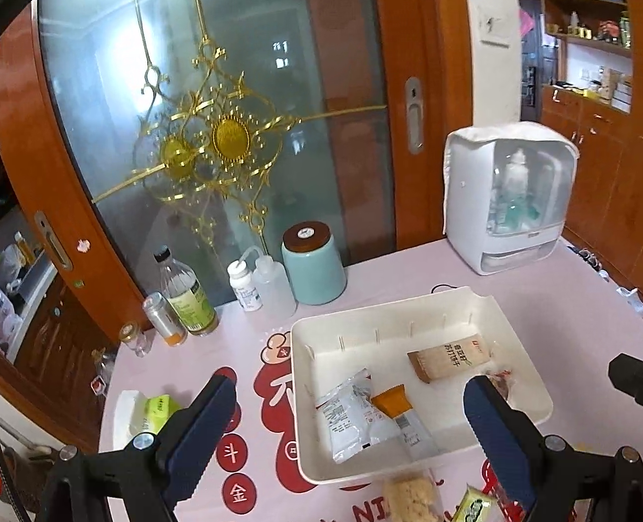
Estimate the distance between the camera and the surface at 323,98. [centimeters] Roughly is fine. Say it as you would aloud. Fifty-one centimetres.
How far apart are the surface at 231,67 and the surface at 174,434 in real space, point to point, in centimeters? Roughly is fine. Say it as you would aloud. Fifty-four centimetres.
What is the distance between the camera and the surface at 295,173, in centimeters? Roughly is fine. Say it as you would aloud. Fifty-eight centimetres.
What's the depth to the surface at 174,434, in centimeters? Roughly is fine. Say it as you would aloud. Seven centimetres.
